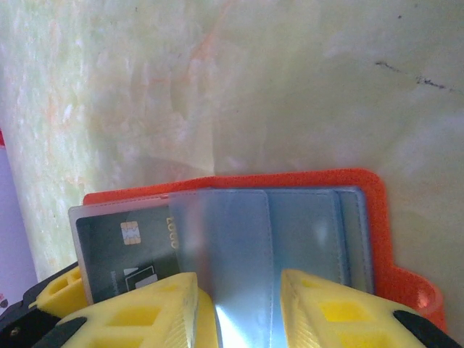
To widen the gripper's gap from the holder at (x=290, y=177), is a move to the left or to the right needed?
left
Hey, is the blue-grey sleeve page at (x=239, y=239) at most 1 cm away from the gripper's fingertips if you measure in a straight line?
nope
Should the gripper go down or up in the frame to widen its gap from the holder at (x=290, y=177)?
down
